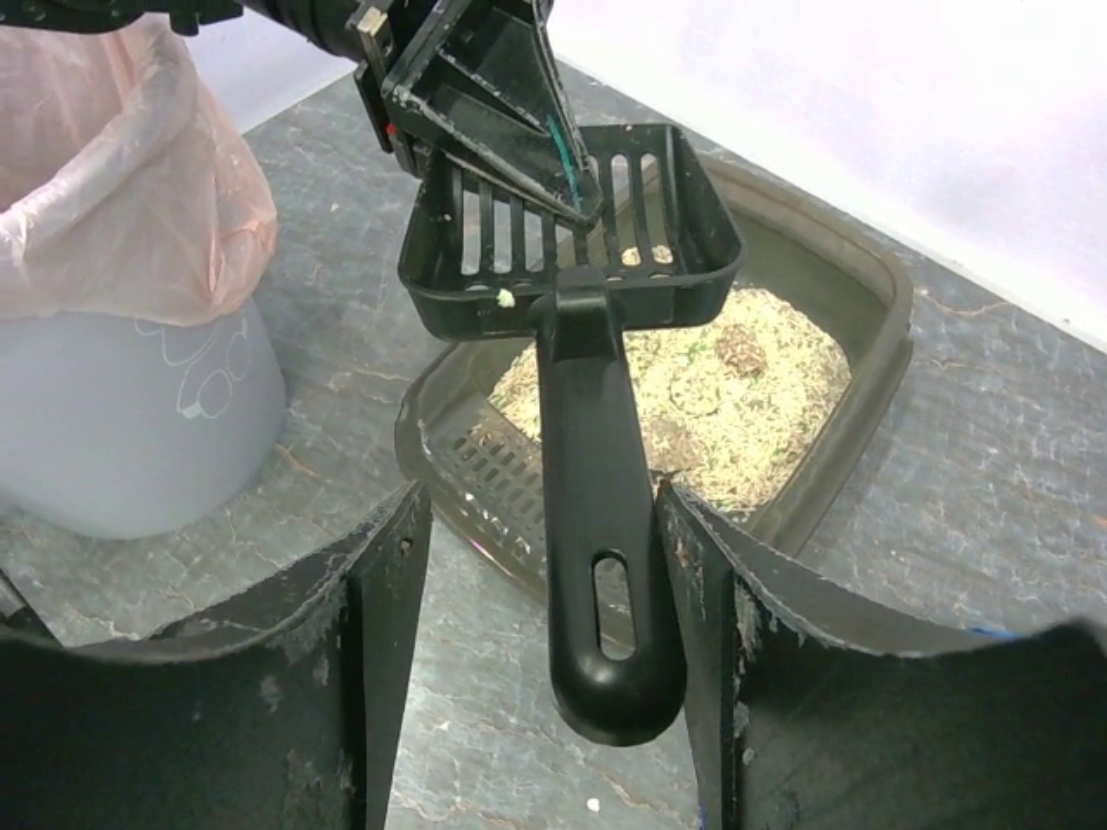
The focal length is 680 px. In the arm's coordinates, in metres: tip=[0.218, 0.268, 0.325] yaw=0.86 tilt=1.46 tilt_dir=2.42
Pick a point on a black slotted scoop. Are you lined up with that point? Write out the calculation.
Black slotted scoop: at (606, 500)
Going straight down, the gripper lands at: (540, 498)
Gap right in the image ≈ 0.013 m
Gap up in the image ≈ -0.006 m
Image right, in the arm's axes = (cos(yaw), sin(yaw)) = (cos(0.86), sin(0.86)) = (0.652, 0.758)
Image up, in the arm's axes = (-sin(yaw), cos(yaw)) = (-0.758, 0.652)
Move = gap right · image right + gap up · image up = 0.013 · (0.652, 0.758) + (-0.006) · (-0.758, 0.652) = (0.013, 0.006) m
Target = tip + move = (0.218, 0.268) + (0.013, 0.006) = (0.231, 0.274) m
Length of the move = √(0.013² + 0.006²) = 0.014 m
Lined up (within 0.02 m)? 0.014 < 0.02, so yes
